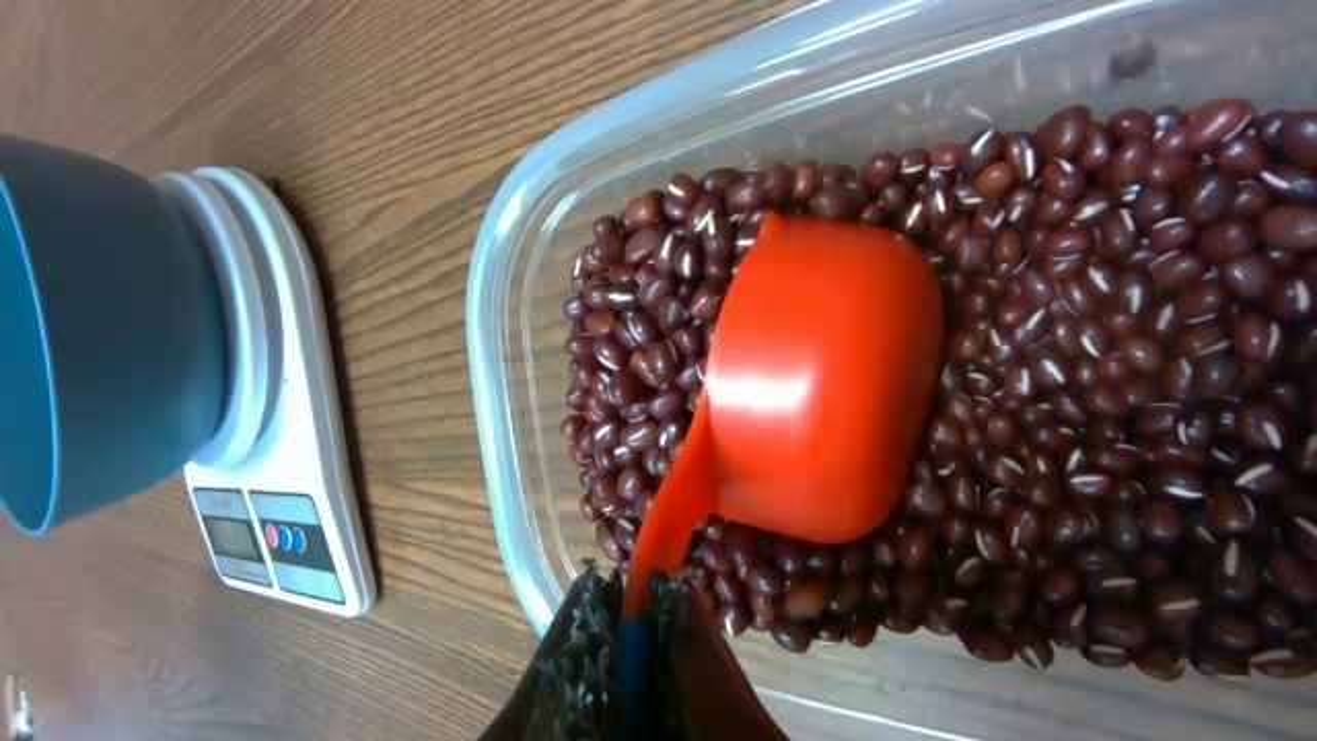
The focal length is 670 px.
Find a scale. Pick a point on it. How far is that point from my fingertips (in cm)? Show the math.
Where the fingertips would meet: pixel (651, 612), depth ~ 9.5 cm
Scale: pixel (268, 474), depth ~ 31.9 cm
Ahead = object depth - fingertip depth = 31.9 - 9.5 = 22.4 cm
Right of the fingertips ~ -18.5 cm
Down from the fingertips ~ 1.7 cm
Total distance = sqrt(ahead**2 + right**2 + down**2) = sqrt(22.4**2 + (-18.5)**2 + 1.7**2) = 29.1 cm
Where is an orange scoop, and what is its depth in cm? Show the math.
Position in the image: (793, 462)
Opposite edges: (700, 403), (905, 478)
Size in the image = sqrt((905 - 700)**2 + (478 - 403)**2) = 218 px
Actual size ~ 3.7 cm
Depth = focal length * actual size / size in the image = 670 * 3.7 / 218 = 11.4 cm
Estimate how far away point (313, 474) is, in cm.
29.4
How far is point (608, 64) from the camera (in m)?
0.20
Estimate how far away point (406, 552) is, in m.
0.30
